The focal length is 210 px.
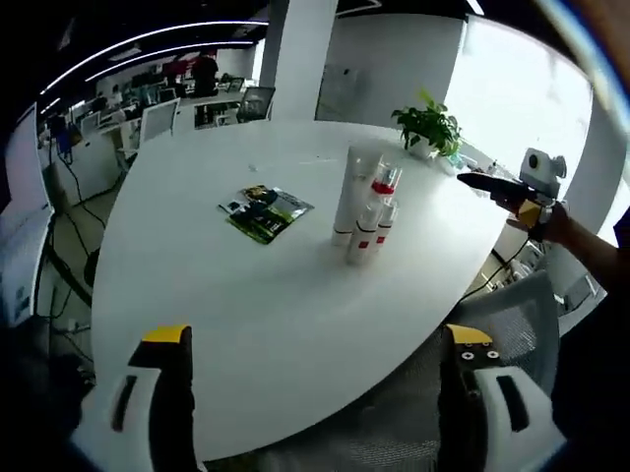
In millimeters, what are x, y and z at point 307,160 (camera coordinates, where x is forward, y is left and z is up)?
(662, 38, 251)

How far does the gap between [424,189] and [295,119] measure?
271.5 cm

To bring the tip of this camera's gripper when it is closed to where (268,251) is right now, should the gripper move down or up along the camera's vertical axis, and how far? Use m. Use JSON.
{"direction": "up", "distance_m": 0.024}

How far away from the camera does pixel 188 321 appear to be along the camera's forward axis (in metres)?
0.234

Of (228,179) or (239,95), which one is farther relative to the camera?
(239,95)

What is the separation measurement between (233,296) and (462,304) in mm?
419

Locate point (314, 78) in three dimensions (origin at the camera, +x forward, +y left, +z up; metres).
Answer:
(2.394, 0.065, 2.308)

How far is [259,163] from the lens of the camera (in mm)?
600

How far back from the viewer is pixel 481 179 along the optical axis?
0.255m

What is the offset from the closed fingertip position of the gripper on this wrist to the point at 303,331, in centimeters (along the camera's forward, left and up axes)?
(13.7, 1.8, -8.0)

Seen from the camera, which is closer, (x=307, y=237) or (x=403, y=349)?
(x=403, y=349)

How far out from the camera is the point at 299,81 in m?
2.333

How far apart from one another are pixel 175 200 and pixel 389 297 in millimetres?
514

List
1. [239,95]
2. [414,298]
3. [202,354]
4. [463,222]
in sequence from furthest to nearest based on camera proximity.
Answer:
[239,95]
[463,222]
[414,298]
[202,354]

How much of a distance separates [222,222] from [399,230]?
38.8 centimetres

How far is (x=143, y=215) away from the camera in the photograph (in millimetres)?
360

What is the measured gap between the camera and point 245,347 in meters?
0.230

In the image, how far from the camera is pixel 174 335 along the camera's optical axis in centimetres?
8.0

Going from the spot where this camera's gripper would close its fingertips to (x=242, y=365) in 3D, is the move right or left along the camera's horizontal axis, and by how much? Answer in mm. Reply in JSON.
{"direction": "left", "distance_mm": 93}

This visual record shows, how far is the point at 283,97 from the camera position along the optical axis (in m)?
2.414

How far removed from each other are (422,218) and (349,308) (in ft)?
1.189

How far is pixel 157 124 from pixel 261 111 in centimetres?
109.9

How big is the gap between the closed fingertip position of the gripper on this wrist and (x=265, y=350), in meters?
0.160

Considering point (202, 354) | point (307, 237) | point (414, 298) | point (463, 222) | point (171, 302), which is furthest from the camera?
point (463, 222)

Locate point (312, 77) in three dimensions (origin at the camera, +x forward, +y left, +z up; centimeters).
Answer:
(236.9, 9.3, 230.7)

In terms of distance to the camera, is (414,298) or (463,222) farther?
(463,222)

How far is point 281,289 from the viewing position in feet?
0.998
